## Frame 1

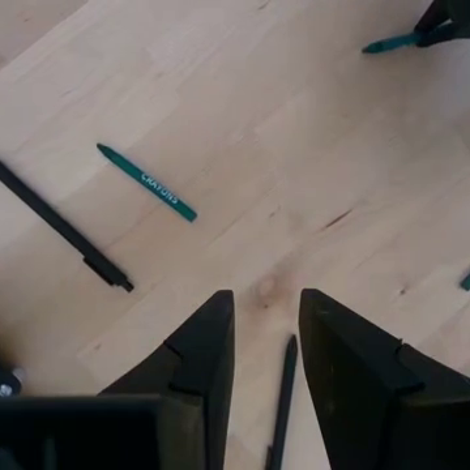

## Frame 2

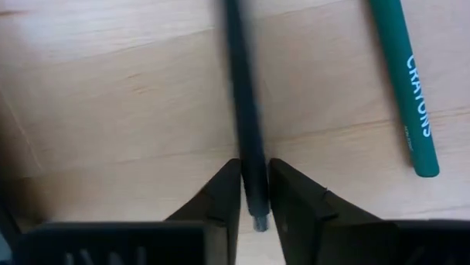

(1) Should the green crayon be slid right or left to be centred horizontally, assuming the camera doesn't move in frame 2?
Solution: Left
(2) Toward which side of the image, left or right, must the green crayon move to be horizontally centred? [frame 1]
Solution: Right
